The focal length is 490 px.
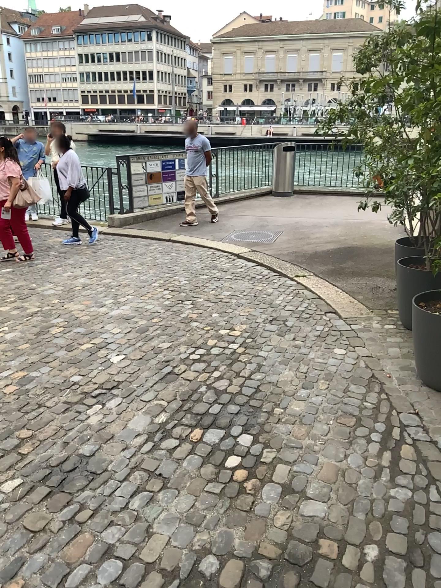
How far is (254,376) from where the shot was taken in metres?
3.29

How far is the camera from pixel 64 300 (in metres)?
4.77

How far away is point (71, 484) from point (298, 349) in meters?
2.02

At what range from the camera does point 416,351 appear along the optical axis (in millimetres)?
3127

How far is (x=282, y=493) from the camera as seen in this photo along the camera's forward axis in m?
2.20

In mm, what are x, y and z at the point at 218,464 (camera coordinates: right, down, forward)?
(-7, 869, 2408)

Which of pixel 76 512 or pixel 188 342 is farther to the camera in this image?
pixel 188 342

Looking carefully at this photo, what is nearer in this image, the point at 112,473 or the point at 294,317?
the point at 112,473

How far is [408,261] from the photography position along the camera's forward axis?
14.0 ft

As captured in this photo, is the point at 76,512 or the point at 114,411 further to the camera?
the point at 114,411

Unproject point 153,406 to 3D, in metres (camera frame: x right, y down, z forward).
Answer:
(-0.39, 0.71, 2.91)

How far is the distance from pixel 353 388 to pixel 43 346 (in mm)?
2286

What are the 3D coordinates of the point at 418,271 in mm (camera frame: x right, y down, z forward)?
(1649, -137, 4062)

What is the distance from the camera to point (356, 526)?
2035 mm

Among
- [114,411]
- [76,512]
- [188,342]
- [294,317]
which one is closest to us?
[76,512]

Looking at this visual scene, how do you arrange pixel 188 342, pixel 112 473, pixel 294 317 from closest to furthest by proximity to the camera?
1. pixel 112 473
2. pixel 188 342
3. pixel 294 317

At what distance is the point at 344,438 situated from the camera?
2.62 m

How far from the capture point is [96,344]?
378 cm

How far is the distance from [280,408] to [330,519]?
0.89m

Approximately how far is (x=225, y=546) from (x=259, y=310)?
109 inches

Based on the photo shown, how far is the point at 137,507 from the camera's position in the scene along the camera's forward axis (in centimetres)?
211

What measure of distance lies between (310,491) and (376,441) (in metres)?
0.59

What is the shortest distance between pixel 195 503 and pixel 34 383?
1.53 meters
